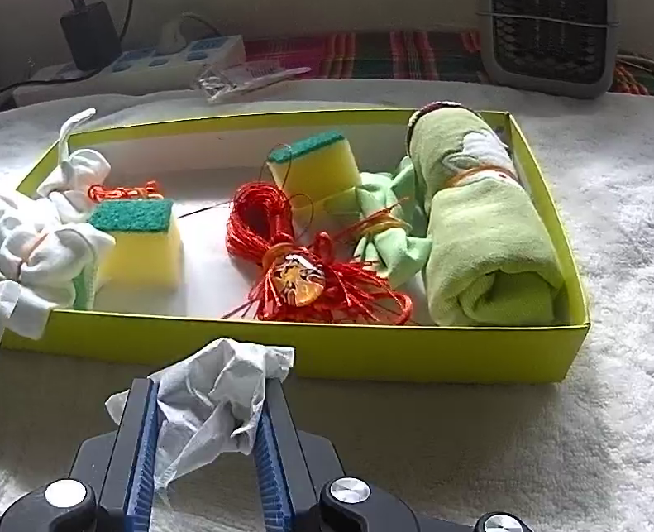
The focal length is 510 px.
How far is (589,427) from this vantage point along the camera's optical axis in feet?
0.547

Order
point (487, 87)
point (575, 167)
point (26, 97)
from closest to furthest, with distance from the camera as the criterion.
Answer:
point (575, 167), point (487, 87), point (26, 97)

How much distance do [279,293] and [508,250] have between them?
92 millimetres

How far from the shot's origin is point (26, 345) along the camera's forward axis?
0.200 meters

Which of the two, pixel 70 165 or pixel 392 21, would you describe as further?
pixel 392 21

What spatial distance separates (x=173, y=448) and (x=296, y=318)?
0.330 feet

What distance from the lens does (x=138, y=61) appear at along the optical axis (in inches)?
17.81

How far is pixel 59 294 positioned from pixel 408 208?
16.2 cm

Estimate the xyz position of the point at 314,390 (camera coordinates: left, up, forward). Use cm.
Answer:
(0.4, -4.6, 18.8)

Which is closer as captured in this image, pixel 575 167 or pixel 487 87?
pixel 575 167

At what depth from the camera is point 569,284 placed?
17.8cm

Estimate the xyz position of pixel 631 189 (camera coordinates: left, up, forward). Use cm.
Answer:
(-18.1, 4.3, 25.6)

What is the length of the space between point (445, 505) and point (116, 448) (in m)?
0.115

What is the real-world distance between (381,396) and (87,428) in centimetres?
11.6

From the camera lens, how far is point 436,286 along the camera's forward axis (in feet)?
0.602

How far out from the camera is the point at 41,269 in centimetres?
18.1

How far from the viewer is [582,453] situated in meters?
0.160

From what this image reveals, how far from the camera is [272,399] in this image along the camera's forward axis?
0.106 m

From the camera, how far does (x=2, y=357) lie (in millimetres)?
207

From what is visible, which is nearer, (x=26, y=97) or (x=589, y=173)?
(x=589, y=173)

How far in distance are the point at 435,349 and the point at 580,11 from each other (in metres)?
0.306

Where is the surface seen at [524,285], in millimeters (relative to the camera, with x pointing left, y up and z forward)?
(-74, -7, 180)

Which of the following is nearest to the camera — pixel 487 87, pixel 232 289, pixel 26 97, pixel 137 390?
pixel 137 390
